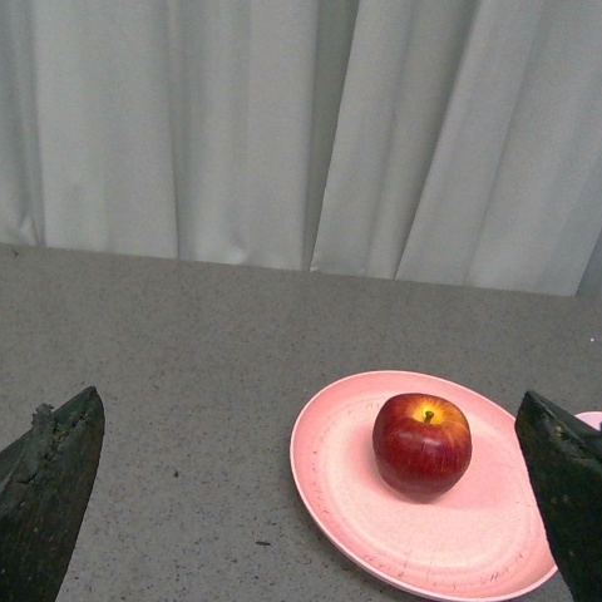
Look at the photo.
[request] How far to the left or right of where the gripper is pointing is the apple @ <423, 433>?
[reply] Roughly 11.6 centimetres right for the apple @ <423, 433>.
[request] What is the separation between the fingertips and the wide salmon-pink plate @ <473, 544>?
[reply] Looks like 35.5 centimetres.
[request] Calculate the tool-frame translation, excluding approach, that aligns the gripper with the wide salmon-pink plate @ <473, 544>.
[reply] It's 15.3 centimetres right and 27.8 centimetres down in the gripper's frame.
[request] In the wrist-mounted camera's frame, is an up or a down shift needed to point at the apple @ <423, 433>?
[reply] The gripper should go down.
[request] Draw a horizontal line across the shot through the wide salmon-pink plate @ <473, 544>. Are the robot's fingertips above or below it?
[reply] In the shot, the robot's fingertips are above the wide salmon-pink plate @ <473, 544>.
